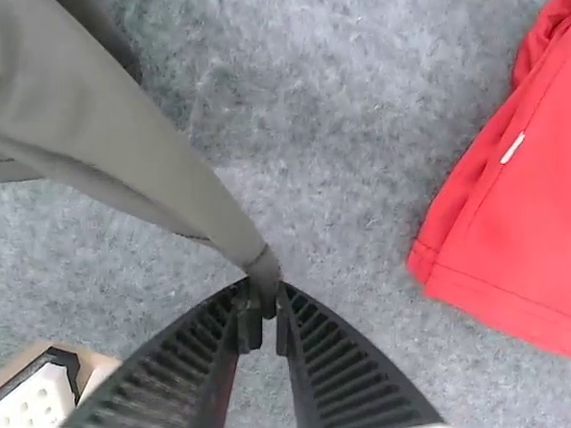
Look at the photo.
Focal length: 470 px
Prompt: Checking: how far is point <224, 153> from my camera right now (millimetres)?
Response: Close to 229 mm.

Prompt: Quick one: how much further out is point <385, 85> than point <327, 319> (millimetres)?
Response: About 118 mm.

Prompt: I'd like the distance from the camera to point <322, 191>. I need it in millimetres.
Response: Approximately 238 mm.

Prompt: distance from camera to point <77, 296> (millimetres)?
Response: Depth: 232 mm.

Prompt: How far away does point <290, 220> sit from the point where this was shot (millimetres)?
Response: I'd estimate 239 mm.

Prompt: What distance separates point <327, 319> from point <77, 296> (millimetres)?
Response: They're about 163 mm apart.

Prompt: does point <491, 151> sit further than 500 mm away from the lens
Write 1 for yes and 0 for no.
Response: 0

